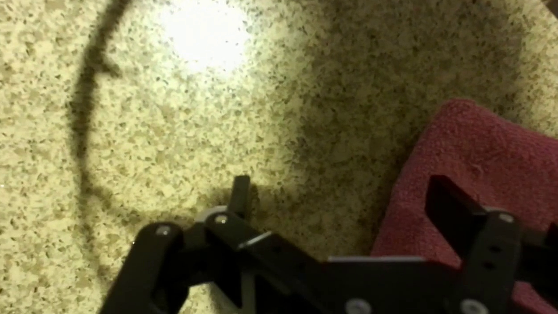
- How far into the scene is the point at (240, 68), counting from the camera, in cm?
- About 18.1cm.
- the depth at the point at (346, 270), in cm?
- Close to 8.7cm.
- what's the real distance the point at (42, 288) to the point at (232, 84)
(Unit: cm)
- My estimate is 15.4cm.
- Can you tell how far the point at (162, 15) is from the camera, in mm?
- Around 175mm.
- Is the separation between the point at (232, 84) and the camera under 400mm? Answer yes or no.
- Yes.
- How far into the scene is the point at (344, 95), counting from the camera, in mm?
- It's roughly 189mm from the lens.
